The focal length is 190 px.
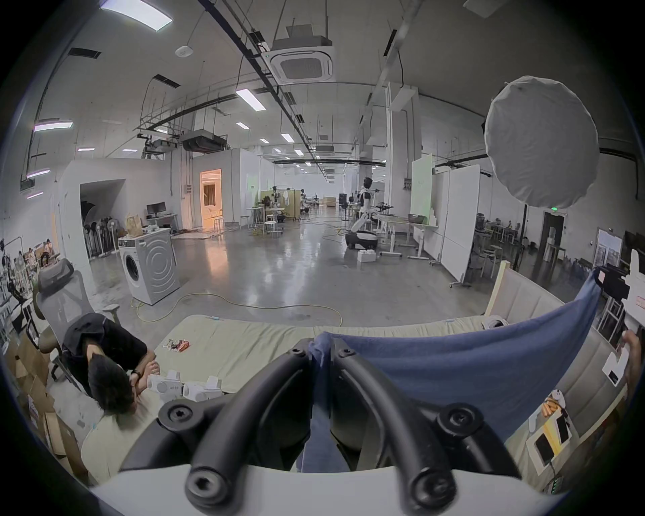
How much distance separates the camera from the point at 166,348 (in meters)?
0.69

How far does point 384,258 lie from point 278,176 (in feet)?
16.97

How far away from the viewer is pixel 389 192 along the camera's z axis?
5.25 metres

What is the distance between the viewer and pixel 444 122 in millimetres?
4356

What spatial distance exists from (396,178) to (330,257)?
10.998 feet

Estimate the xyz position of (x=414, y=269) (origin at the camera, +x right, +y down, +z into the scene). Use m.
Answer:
(1.605, 0.175, 3.075)

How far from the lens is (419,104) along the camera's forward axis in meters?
4.14

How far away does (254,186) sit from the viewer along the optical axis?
6.59m

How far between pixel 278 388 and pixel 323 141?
8015mm

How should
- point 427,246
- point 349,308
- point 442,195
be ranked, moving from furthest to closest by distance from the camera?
point 427,246
point 442,195
point 349,308

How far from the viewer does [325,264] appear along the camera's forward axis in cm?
327.1

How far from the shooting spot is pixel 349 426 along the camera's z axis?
6.5 cm

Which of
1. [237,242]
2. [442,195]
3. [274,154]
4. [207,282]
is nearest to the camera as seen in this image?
[207,282]

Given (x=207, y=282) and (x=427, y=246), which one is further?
(x=427, y=246)

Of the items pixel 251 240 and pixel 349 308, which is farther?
pixel 251 240

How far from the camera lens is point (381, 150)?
5937mm

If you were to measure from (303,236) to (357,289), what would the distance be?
3.04 m

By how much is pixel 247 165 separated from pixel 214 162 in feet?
4.02

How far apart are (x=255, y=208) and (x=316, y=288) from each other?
465.8 centimetres

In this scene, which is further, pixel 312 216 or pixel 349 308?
pixel 312 216

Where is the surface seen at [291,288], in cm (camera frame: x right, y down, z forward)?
(-39.5, 37.2, 242.2)

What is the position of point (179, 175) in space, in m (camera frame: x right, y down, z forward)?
(-4.954, -2.887, 4.981)

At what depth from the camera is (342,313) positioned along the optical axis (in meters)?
1.91
